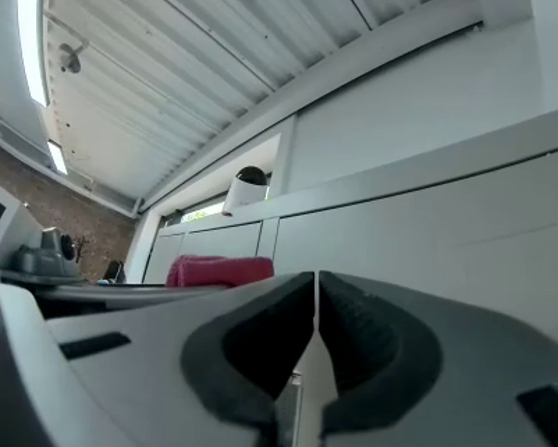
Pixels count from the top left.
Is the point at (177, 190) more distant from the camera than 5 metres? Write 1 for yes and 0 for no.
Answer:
0
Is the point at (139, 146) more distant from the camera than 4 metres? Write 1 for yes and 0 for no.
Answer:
0
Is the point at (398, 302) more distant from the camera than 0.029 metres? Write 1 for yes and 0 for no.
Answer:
1
